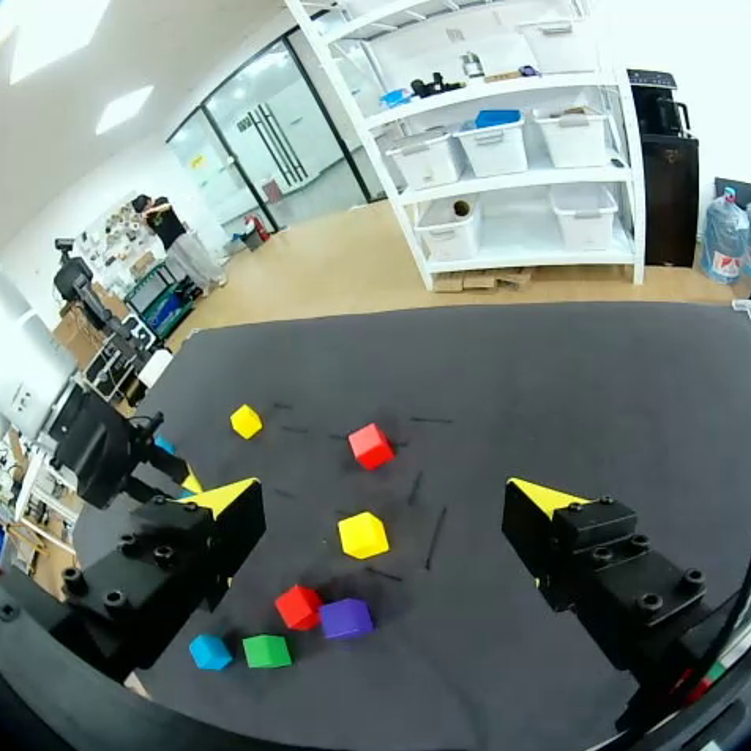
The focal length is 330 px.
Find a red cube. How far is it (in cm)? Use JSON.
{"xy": [369, 442], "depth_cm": 31.5}
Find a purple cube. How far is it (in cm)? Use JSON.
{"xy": [347, 616], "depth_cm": 20.3}
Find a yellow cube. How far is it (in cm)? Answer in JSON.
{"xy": [362, 532], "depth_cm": 25.1}
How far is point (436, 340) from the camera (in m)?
0.420
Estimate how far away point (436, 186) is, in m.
1.328
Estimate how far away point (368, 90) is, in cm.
216.2
